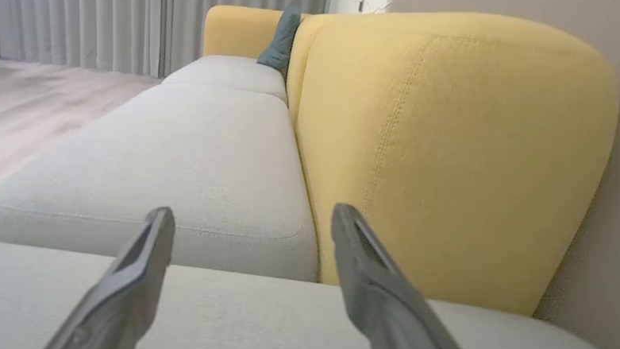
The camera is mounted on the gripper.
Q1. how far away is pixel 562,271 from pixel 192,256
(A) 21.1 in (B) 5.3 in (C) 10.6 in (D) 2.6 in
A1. A

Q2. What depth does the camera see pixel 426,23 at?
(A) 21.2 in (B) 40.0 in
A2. A

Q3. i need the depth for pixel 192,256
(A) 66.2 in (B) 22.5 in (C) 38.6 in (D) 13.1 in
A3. B

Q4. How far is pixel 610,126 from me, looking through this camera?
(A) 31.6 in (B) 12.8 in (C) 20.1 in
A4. C

